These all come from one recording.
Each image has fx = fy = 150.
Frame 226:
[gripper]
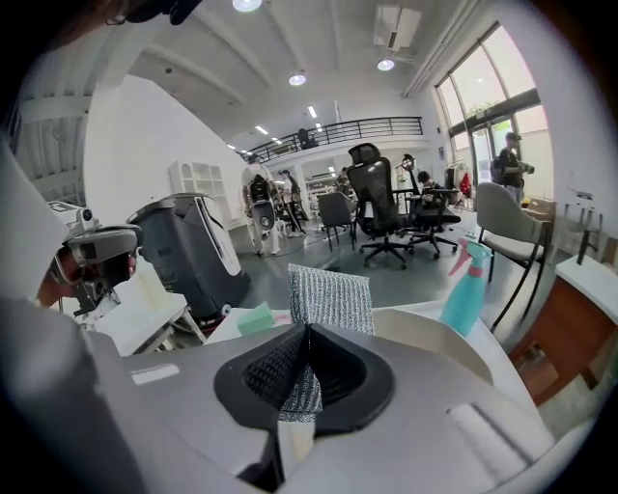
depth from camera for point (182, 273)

around 84.3 centimeters

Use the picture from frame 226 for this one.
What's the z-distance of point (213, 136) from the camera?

around 245.7 centimeters

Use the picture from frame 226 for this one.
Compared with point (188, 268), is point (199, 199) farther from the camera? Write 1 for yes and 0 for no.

1

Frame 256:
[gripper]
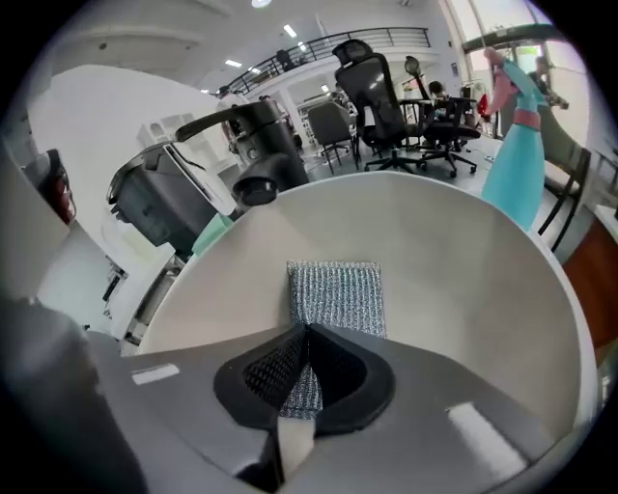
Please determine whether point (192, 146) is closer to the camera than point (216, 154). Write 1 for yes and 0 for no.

1

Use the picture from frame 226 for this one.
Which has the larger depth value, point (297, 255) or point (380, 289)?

point (297, 255)

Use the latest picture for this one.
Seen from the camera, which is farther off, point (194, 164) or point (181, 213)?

point (194, 164)

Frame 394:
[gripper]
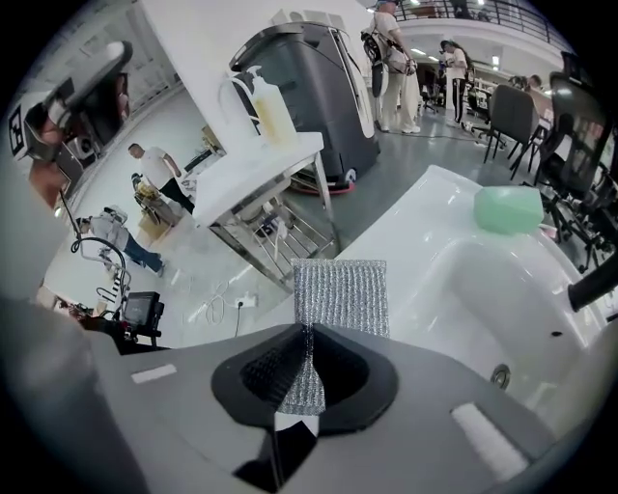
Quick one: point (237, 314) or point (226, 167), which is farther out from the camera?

point (237, 314)

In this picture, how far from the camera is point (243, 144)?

around 83.7 centimeters

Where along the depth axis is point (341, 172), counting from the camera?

around 85.6 centimeters

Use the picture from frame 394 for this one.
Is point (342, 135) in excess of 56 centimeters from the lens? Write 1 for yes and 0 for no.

1

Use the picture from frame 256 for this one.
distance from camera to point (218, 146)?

around 221.4 centimeters

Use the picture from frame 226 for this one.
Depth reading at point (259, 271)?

around 197.1 centimeters

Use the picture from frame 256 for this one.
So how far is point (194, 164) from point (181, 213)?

around 47.8 centimeters

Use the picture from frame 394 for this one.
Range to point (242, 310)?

around 112.0 centimeters

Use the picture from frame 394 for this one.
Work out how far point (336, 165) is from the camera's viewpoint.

around 82.4 centimeters

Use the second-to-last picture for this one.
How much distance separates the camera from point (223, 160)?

around 199.9 centimeters

